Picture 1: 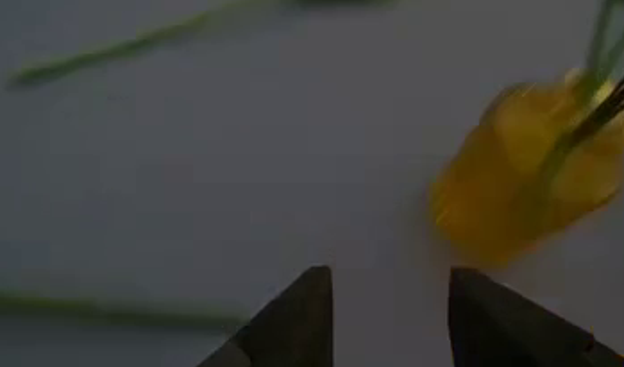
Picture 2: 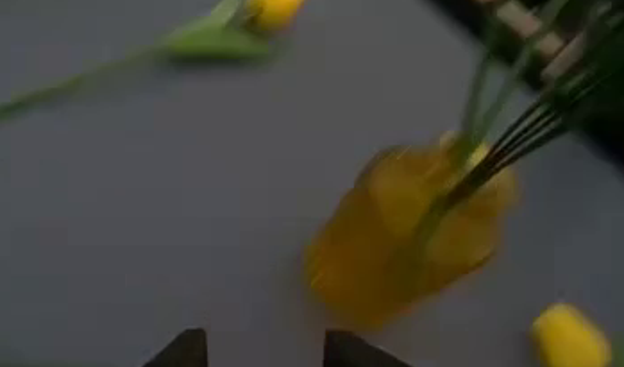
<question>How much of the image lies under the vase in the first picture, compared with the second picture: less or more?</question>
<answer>more</answer>
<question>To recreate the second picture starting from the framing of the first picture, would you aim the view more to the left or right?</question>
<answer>right</answer>
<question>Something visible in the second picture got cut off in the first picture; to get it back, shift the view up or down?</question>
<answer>up</answer>
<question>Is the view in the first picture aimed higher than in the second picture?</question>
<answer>no</answer>
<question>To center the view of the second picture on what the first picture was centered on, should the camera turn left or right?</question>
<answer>left</answer>
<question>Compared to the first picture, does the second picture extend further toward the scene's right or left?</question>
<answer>right</answer>
